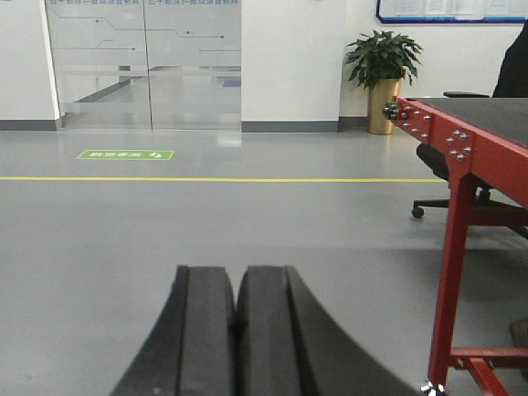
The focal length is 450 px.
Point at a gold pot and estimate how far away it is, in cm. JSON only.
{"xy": [386, 88], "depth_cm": 418.1}
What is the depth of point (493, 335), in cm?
153.5
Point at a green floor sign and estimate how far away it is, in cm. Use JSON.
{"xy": [121, 155], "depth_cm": 365.8}
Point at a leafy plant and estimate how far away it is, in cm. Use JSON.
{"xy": [385, 54], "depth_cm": 394.5}
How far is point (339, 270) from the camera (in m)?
1.939
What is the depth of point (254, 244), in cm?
215.7
